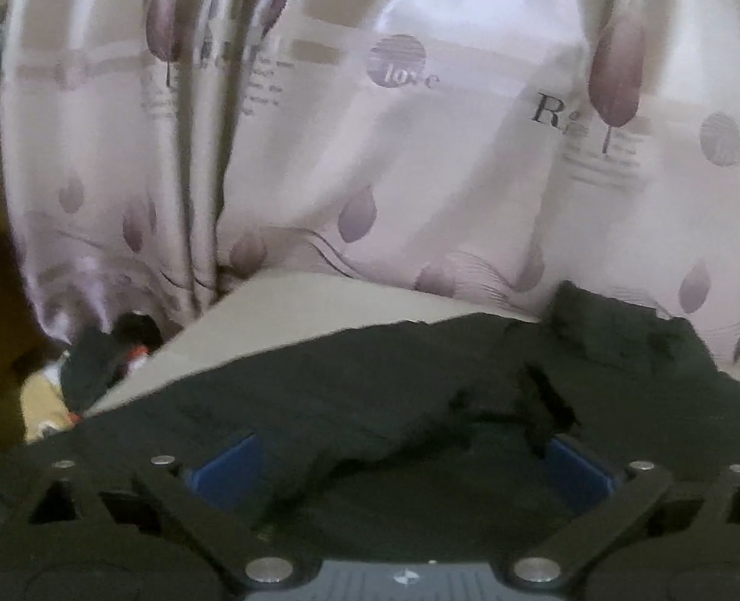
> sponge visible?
No.
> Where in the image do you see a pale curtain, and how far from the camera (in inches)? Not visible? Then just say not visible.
(x=442, y=133), 22.6 in
